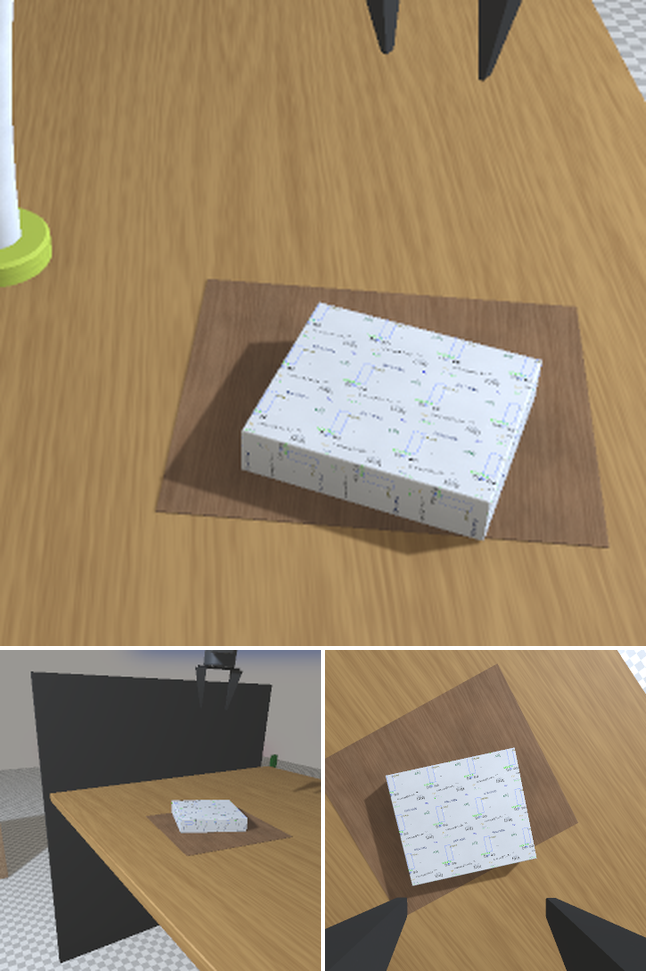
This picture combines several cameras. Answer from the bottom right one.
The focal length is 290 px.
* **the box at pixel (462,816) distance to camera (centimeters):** 38.2
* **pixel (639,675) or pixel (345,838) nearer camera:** pixel (345,838)
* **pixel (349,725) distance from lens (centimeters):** 39.6
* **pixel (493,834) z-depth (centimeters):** 38.8
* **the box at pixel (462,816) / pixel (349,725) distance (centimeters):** 20.6
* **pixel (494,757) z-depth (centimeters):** 37.9
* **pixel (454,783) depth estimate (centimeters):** 37.7
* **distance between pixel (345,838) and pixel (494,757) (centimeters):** 24.5
